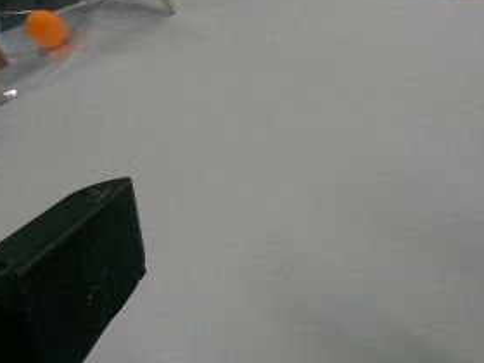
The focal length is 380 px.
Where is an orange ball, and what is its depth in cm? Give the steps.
Pixel: (47, 30)
Edges: (34, 41), (58, 16)
Size in pixels = sqrt((58 - 34)^2 + (41 - 16)^2) = 35 px
Physical size ≈ 4.0 cm
Depth = focal length * physical size / size in pixels = 380 * 4.0 / 35 = 43.4 cm
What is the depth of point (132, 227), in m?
0.081
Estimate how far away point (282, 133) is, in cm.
24.0
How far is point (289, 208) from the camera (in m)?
0.191
